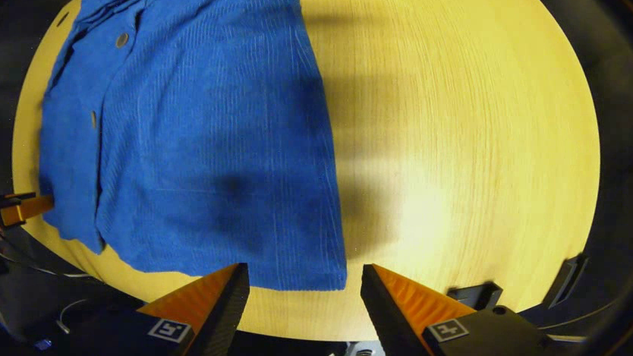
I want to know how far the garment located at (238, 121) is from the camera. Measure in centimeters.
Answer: The camera is 16.2 centimeters from the garment located at (238, 121).
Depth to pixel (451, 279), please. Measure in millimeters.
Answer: 161 millimeters from the camera.
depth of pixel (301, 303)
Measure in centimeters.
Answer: The depth is 18.2 centimeters.
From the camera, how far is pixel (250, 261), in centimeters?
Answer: I'd estimate 17.0 centimeters.
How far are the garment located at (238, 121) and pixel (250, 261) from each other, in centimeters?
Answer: That's roughly 11.9 centimeters.
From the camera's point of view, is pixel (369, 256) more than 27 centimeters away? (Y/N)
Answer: N
